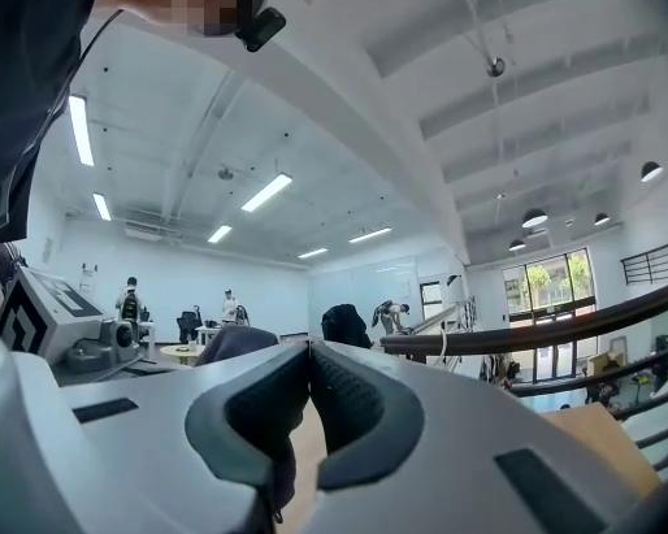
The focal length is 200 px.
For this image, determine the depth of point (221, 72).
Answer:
Close to 4.0 ft.
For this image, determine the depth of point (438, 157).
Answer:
Close to 10.5 ft.
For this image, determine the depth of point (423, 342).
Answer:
Close to 2.6 ft.
